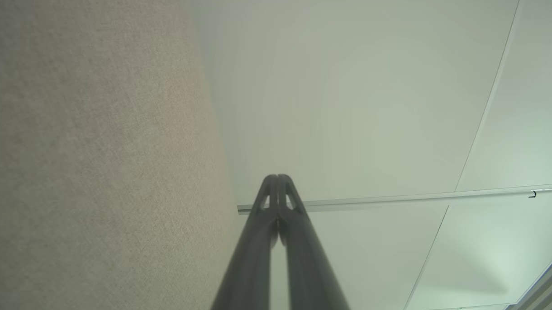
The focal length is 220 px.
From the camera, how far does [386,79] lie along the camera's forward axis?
514 millimetres

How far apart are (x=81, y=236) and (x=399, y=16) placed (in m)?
0.625

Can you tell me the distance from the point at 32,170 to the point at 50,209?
29 mm

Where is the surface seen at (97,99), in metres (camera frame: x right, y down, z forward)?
(-0.149, -0.046, 0.185)

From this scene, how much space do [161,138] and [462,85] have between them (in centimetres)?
64.7

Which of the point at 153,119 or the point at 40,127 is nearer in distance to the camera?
the point at 40,127

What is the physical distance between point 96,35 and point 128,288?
0.774ft

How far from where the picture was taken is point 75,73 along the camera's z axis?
0.165 metres

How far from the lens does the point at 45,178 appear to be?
0.468ft

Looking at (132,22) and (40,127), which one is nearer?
(40,127)

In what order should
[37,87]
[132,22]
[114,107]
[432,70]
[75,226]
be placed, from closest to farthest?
[37,87]
[75,226]
[114,107]
[132,22]
[432,70]

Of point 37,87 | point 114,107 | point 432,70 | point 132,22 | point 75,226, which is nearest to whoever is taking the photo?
point 37,87

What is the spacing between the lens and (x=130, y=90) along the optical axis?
0.742 feet

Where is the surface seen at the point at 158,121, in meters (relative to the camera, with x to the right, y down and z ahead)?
(-0.142, -0.041, 0.271)

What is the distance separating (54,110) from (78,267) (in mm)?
118

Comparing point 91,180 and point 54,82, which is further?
point 91,180

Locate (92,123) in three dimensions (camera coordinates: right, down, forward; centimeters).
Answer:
(-14.9, -2.6, 18.0)

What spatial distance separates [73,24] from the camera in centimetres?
16.3

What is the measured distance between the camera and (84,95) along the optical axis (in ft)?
0.568

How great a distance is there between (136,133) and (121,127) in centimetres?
2.1

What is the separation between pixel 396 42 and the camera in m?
0.485

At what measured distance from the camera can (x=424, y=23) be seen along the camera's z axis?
18.54 inches

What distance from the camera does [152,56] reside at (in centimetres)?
26.8
